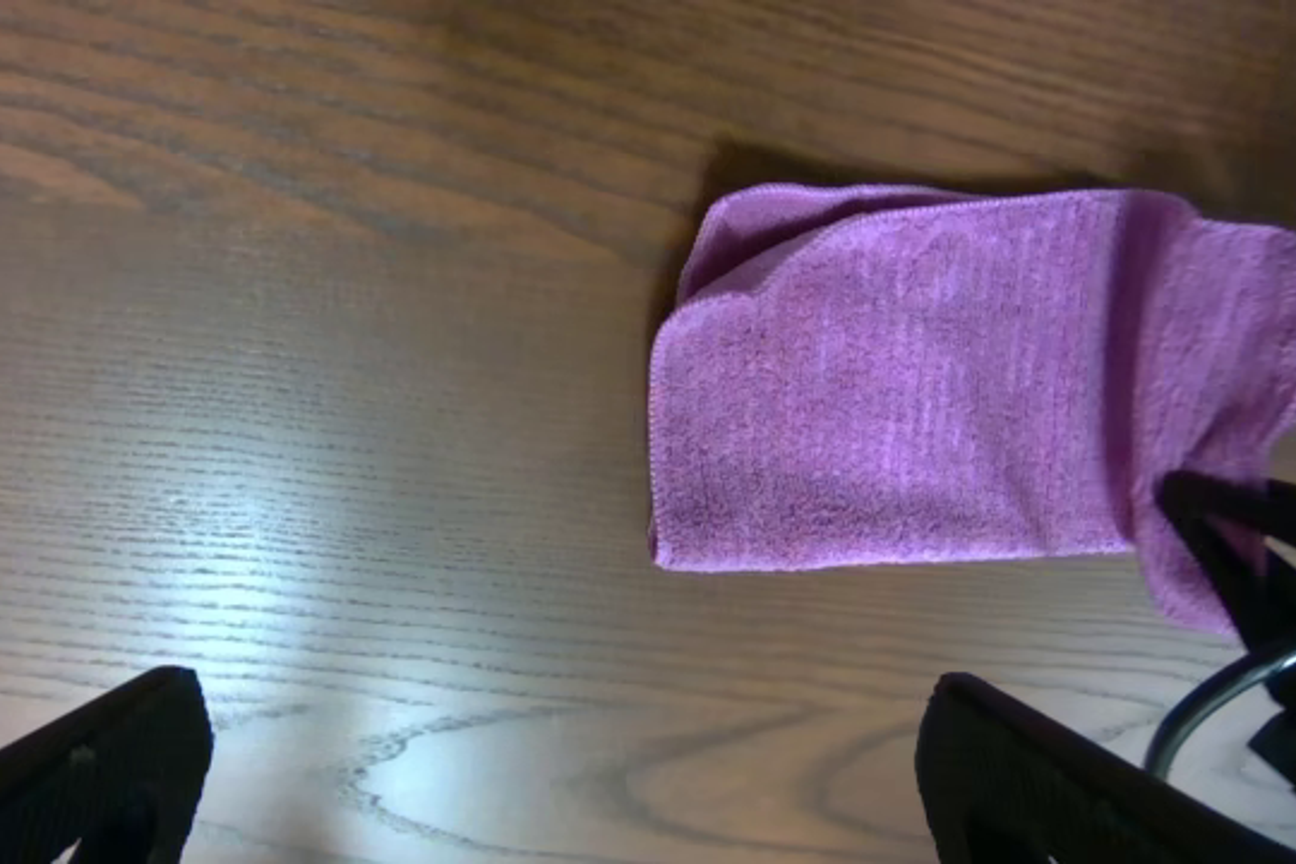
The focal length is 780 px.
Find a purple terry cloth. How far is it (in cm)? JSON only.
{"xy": [946, 361], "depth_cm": 30.1}
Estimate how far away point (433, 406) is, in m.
0.283
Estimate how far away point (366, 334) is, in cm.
27.3
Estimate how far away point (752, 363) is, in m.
0.288
